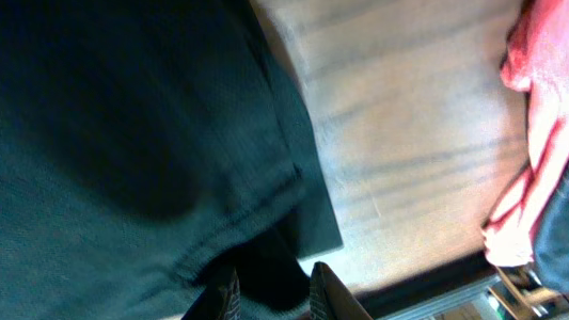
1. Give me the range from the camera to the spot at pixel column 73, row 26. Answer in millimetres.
64
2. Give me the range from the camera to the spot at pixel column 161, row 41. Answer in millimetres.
73
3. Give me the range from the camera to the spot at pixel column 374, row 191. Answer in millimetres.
151
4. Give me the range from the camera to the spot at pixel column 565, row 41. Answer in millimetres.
98
